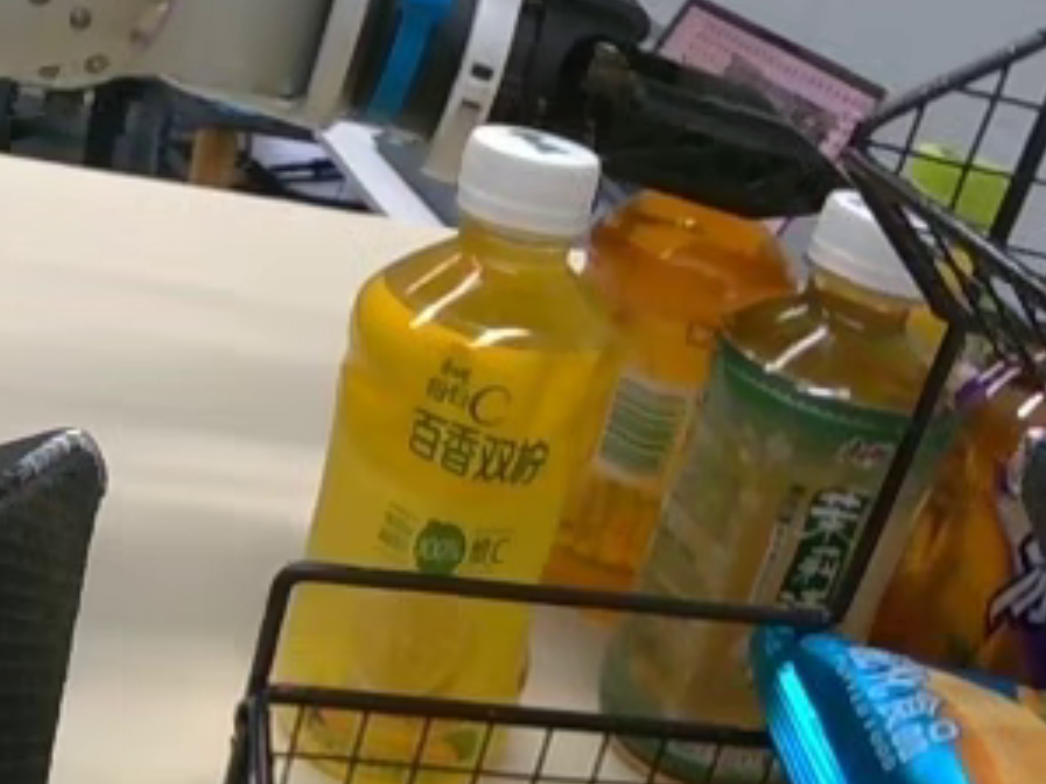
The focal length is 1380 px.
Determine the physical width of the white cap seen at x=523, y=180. 29 mm
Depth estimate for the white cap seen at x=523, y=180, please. 298 mm
